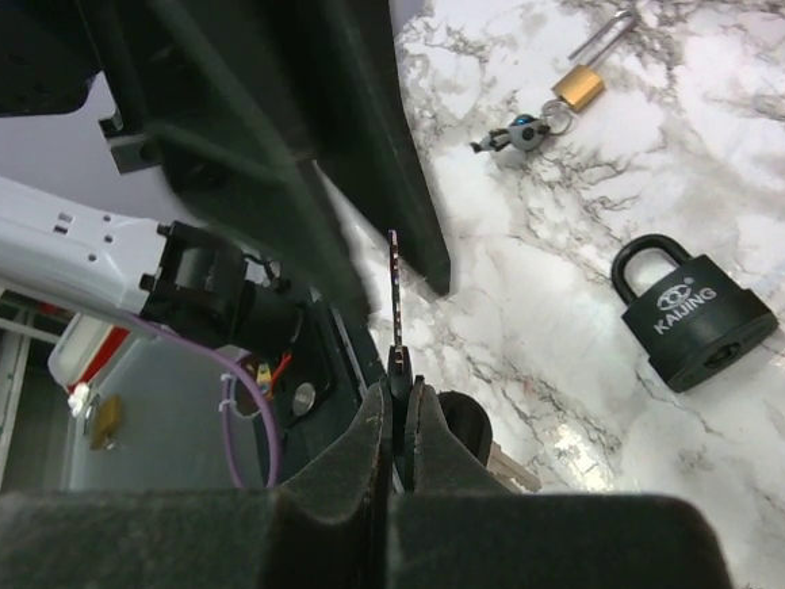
Query: Say the small brass padlock at (577, 84) is blown rightward. Does it drift toward the edge or the middle of the image?
Result: the edge
Query: If a robot cleared objects in order of distance from the camera, nearest first, would the black padlock at (689, 318) be cleared before the small brass padlock at (577, 84)?
Result: yes
